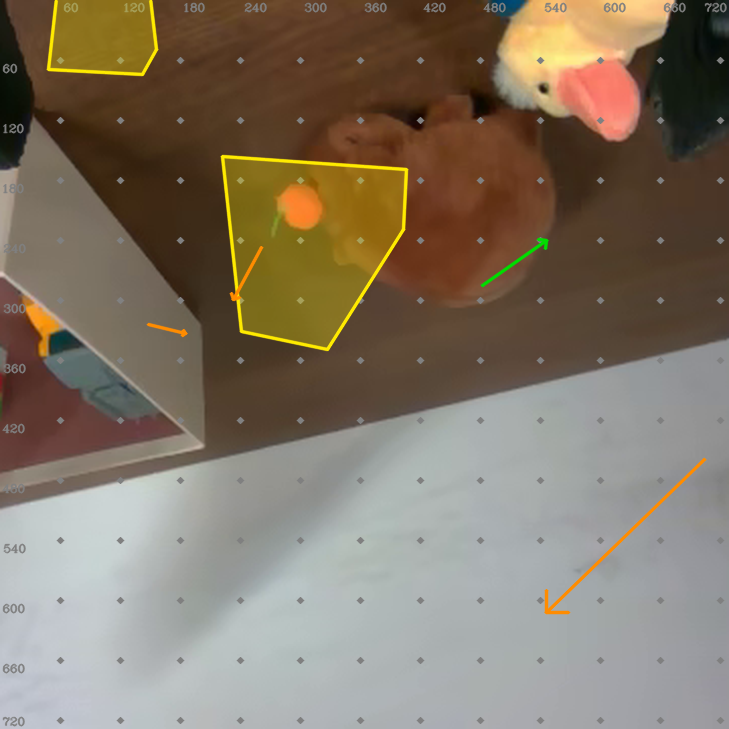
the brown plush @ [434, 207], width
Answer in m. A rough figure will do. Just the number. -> 0.11
